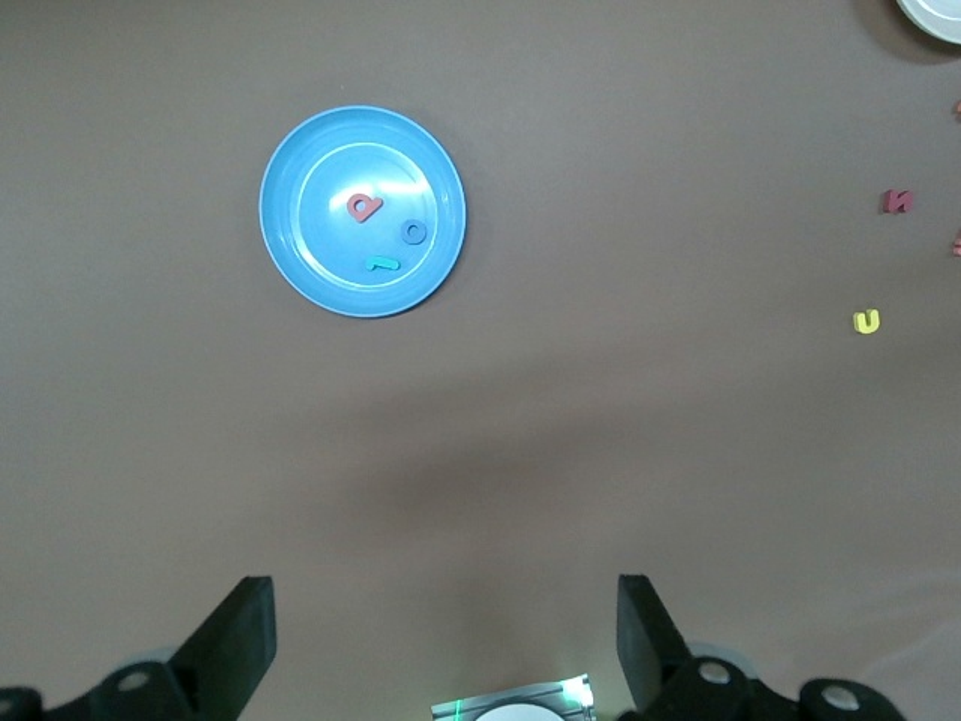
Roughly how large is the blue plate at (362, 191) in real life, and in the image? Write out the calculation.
Actual span ≈ 19.8 cm
Edges: (362, 107), (362, 316)
Apparent span = 316 - 107 = 209 px
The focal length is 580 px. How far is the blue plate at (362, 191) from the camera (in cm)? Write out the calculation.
Distance = focal length × actual span / apparent span = 580 × 19.8 / 209 = 54.9 cm
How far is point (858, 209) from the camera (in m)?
0.602
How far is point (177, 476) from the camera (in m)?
0.628
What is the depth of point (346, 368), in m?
0.612
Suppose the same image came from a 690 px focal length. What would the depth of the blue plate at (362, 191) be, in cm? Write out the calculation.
Distance = focal length × actual span / apparent span = 690 × 19.8 / 209 = 65.4 cm
